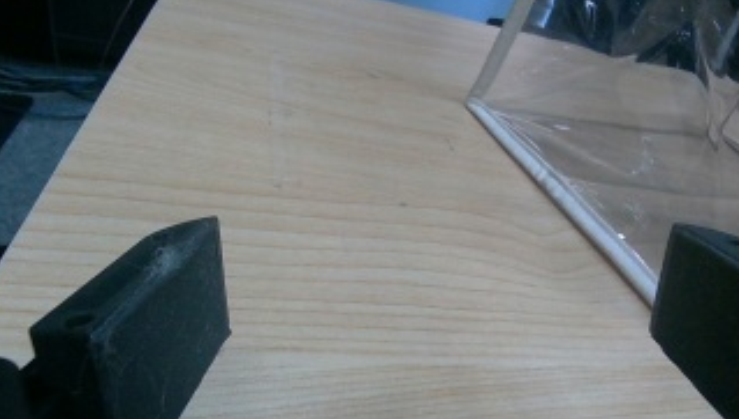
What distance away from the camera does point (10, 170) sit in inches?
43.31

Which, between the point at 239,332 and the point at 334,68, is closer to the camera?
the point at 239,332

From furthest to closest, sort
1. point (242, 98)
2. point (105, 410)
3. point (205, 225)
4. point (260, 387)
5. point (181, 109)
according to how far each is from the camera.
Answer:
point (242, 98)
point (181, 109)
point (260, 387)
point (205, 225)
point (105, 410)

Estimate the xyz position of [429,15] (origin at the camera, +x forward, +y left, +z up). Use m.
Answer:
(0.509, -0.061, 0.195)

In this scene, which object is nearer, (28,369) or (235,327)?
(28,369)

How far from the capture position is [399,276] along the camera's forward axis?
0.186 m

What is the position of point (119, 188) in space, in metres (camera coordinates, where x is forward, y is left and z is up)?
(0.192, 0.093, 0.008)

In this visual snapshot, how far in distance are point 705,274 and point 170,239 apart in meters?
0.090

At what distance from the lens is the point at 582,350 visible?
0.175m

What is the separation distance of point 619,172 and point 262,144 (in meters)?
0.216

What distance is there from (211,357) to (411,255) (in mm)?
113

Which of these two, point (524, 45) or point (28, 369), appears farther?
point (524, 45)

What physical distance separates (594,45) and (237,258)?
9.27 inches

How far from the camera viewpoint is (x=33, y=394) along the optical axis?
0.063m

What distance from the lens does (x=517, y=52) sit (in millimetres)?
322

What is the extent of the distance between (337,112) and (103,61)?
136.5cm

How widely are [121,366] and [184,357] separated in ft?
0.063

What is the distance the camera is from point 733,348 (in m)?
0.073

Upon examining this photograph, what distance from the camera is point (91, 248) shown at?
0.542ft

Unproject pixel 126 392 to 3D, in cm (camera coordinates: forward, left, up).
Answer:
(6.6, 3.1, -2.4)

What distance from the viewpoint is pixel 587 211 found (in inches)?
9.98

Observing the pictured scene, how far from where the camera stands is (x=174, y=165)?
211 mm

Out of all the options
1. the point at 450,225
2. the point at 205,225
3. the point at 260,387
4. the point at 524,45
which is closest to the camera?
the point at 205,225
